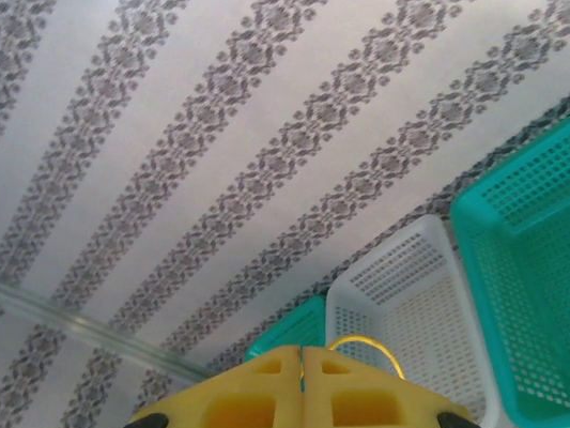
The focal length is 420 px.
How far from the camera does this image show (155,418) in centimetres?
6.3

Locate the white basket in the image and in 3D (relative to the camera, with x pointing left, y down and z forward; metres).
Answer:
[414, 290], at (-0.231, 0.136, 0.746)

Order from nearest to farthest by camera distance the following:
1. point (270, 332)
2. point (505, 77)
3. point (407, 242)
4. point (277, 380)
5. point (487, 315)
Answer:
point (277, 380)
point (487, 315)
point (505, 77)
point (407, 242)
point (270, 332)

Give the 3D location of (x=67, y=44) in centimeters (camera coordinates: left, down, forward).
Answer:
(29.8, -23.3, 57.8)

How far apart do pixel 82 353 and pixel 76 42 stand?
68.9 cm

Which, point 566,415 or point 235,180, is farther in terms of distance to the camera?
point 235,180

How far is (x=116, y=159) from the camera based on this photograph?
0.699 m

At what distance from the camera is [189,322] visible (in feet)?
3.202

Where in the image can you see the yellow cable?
(356, 338)

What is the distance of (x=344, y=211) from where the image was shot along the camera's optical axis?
72.9cm

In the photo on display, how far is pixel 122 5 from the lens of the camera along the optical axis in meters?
0.539

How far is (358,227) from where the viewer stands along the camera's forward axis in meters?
0.750

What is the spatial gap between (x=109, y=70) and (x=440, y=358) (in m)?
0.644

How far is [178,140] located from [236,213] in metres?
0.166

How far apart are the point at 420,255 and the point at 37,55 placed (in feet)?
2.167

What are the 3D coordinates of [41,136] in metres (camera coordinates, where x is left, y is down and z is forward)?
(0.391, -0.125, 0.680)

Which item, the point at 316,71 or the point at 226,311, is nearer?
the point at 316,71

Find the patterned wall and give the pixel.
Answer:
(221, 108)

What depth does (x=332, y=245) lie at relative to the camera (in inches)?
30.91

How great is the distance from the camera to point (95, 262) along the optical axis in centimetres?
86.4
